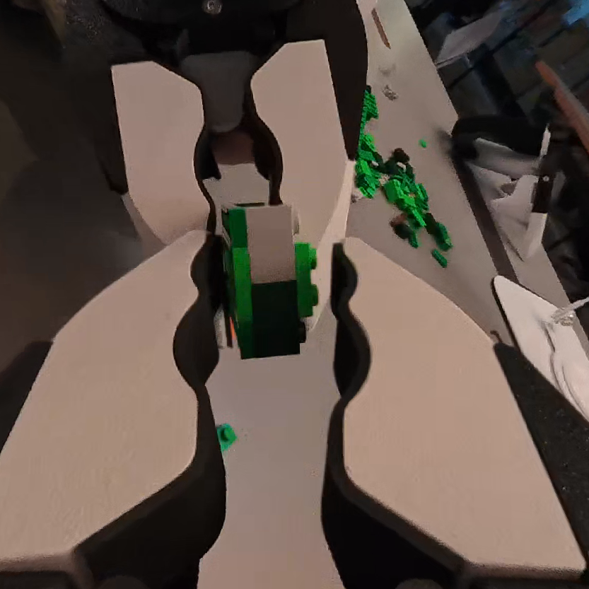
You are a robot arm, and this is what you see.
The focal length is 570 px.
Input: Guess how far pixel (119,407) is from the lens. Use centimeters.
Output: 8.0cm
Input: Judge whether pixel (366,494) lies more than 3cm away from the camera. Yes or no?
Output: yes
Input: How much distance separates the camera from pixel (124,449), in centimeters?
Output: 7.4cm
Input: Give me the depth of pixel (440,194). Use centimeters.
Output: 55.9cm
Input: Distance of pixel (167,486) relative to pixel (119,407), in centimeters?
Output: 1.6cm
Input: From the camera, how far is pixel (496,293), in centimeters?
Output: 52.1cm
